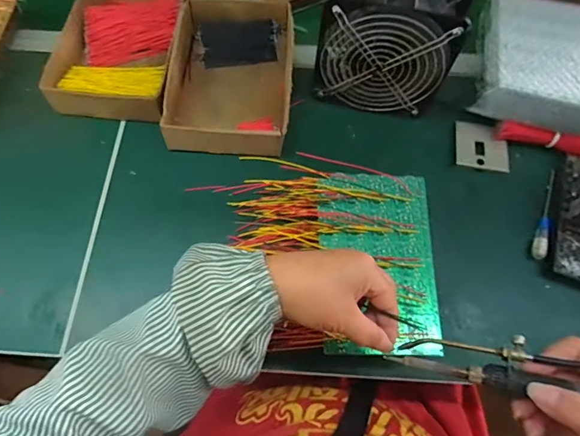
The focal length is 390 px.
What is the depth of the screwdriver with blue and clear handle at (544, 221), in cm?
46.1
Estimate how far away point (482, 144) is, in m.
0.485
